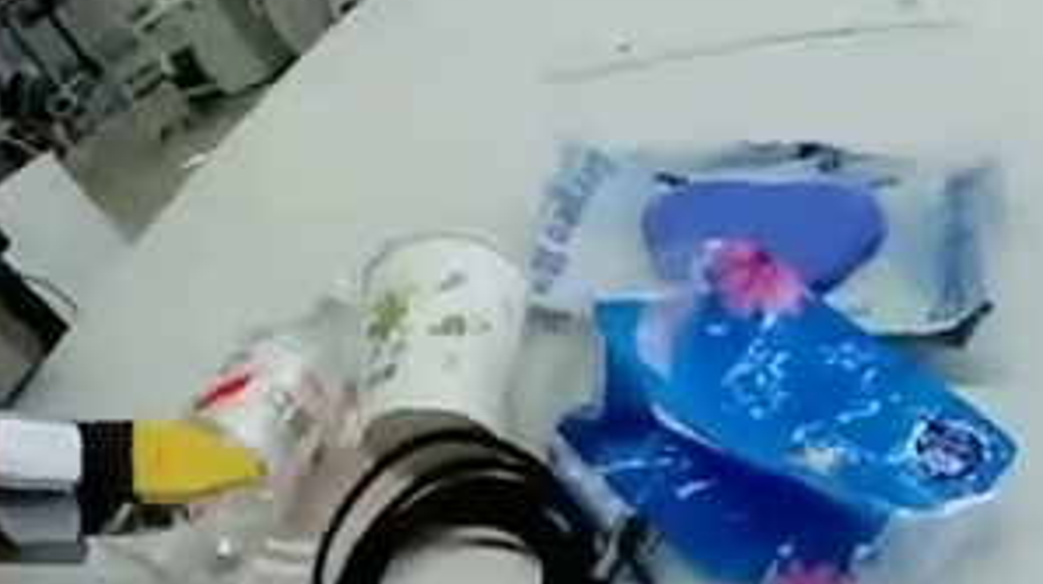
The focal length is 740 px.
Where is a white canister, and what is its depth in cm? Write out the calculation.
Pixel: (439, 295)
Edges: (365, 344), (516, 344)
Size in the image = 516 − 365 = 151 px
Actual size ≈ 5.7 cm
Distance = focal length × actual size / size in the image = 740 × 5.7 / 151 = 27.9 cm
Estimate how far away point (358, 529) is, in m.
0.298
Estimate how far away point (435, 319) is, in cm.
26.9
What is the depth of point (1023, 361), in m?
0.196
